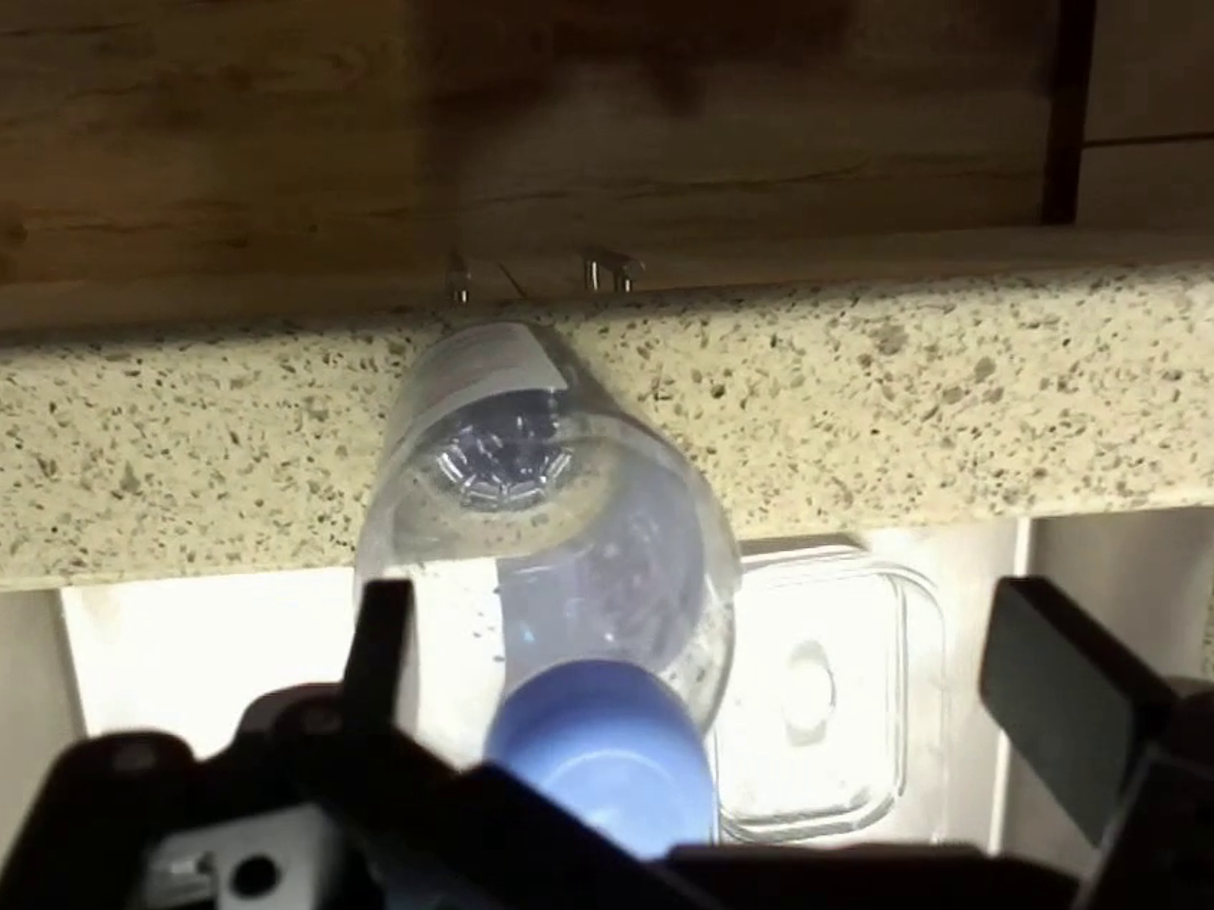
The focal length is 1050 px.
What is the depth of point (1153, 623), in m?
0.487
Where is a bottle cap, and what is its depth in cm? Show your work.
Pixel: (604, 748)
Edge pixels: (519, 687), (716, 810)
Apparent size = √((716 - 519)² + (810 - 687)²) = 232 px
Real size ≈ 3.2 cm
Distance = focal length · real size / apparent size = 1050 · 3.2 / 232 = 14.5 cm
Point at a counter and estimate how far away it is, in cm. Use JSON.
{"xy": [950, 395], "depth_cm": 39.2}
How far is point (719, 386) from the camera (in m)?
0.386
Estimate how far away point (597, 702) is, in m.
0.145
